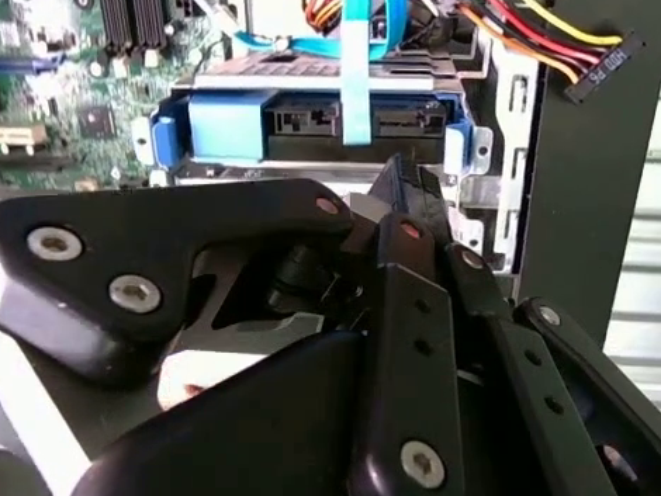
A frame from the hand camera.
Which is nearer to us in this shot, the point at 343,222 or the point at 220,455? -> The point at 220,455.
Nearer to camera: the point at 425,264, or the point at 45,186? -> The point at 425,264.
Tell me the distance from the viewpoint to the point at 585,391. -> 10.4 centimeters.
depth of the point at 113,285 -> 7.3 centimeters.
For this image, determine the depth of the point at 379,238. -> 11.4 centimeters.
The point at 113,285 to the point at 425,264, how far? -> 6.0 centimeters.
